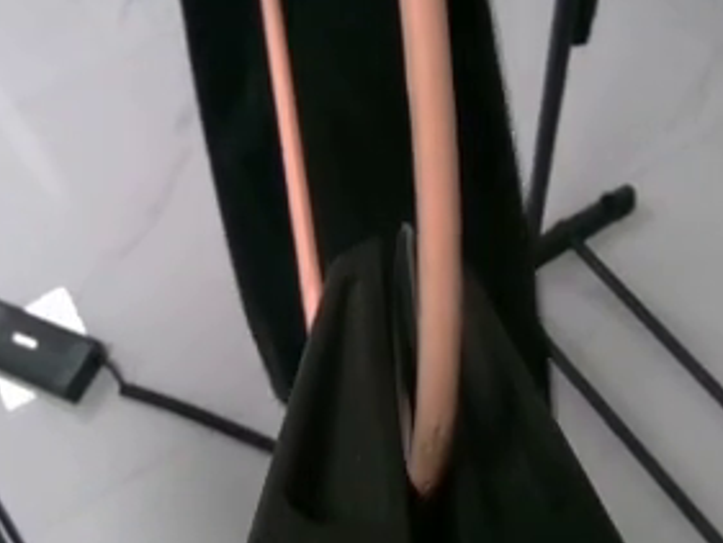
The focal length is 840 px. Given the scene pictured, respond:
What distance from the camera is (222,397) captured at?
3.985 ft

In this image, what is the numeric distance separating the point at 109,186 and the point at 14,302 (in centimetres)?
26.1

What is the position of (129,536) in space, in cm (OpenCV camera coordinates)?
(-31.8, 36.4, 111.9)

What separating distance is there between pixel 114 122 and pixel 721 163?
1.06m

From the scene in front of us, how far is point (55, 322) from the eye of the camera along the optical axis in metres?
1.30

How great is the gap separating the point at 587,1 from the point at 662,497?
643mm

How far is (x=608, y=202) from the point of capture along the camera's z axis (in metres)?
1.31

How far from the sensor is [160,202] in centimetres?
142.0

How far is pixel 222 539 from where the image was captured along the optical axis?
43.83 inches

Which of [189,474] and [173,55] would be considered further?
[173,55]

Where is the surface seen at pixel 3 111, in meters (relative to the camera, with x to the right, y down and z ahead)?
(-0.681, -0.302, 1.553)

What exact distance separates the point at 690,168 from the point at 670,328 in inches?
11.82

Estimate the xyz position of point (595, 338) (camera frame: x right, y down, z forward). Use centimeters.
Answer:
(34.0, 9.9, 123.5)

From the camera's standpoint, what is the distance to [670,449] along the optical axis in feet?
3.74

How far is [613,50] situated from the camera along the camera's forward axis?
4.996ft

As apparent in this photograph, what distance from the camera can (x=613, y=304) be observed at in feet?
4.13

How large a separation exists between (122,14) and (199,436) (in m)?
0.94

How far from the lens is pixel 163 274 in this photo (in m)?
1.34

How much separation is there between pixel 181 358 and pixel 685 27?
1070 mm
